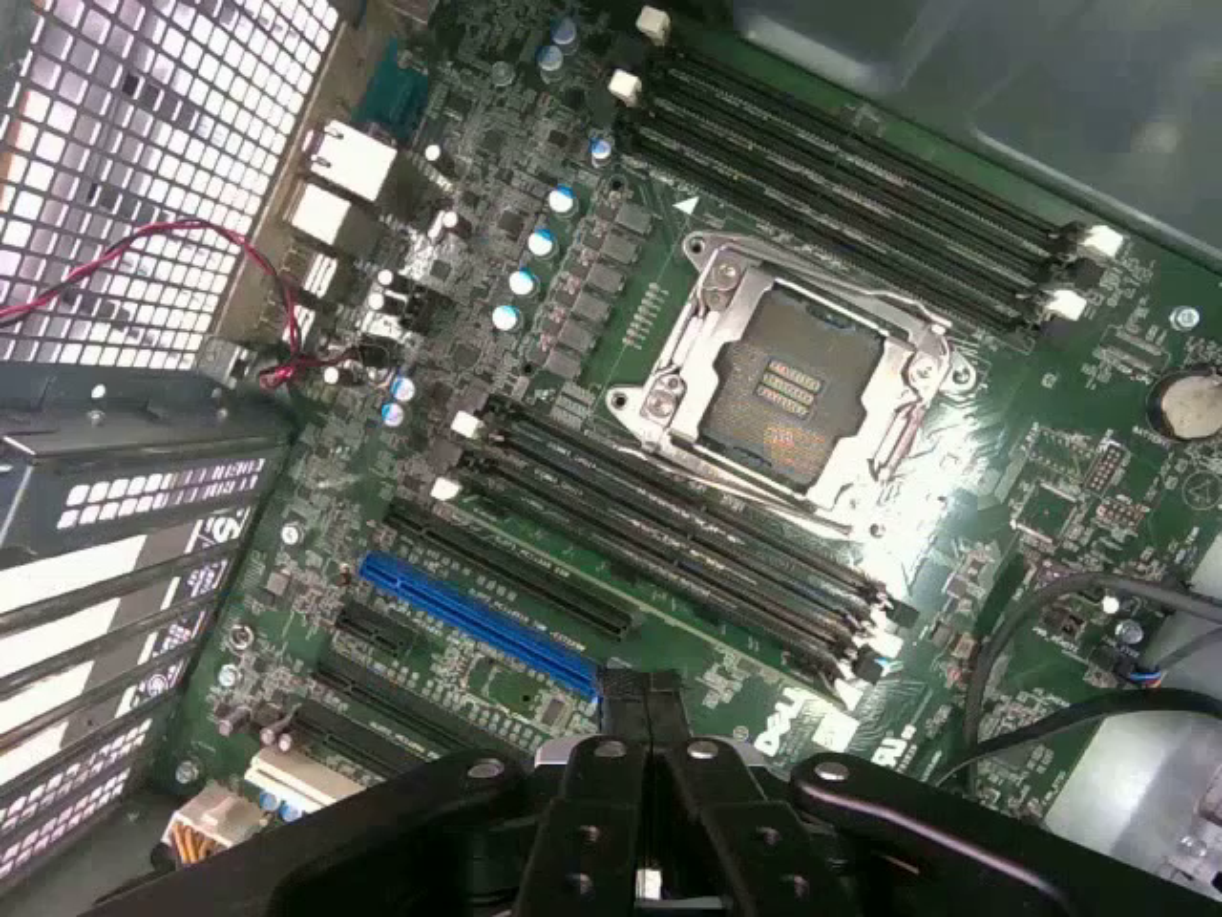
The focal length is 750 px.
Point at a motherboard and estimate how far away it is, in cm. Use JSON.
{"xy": [732, 386], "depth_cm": 30.0}
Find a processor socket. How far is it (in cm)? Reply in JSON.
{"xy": [787, 392], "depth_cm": 29.9}
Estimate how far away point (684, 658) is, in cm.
31.5
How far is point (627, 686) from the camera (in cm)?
14.6
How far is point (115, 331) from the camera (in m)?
0.248
